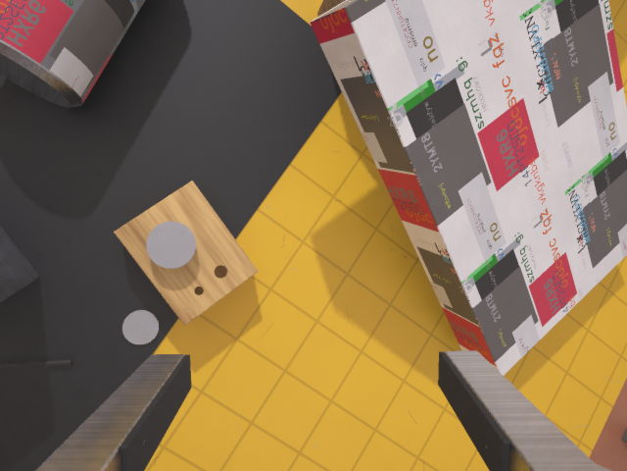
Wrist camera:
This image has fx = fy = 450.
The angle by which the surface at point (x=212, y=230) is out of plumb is 90°.
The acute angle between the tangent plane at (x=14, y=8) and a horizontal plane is 2°.
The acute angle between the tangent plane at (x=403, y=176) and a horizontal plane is 90°.
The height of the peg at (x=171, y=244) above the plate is 0.4in.
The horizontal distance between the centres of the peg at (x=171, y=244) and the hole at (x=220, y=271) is 1.2in.
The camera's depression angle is 75°.
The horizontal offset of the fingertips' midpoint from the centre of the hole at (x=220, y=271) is 1.1in.
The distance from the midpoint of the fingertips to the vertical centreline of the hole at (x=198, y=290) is 1.3in.
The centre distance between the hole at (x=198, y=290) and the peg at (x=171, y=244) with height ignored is 1.2in.
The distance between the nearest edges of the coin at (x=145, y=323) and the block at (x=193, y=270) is 0.5in.
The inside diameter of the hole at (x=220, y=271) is 0.3in.
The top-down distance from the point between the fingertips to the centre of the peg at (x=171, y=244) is 2.3in.
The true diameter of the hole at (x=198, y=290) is 0.2in.
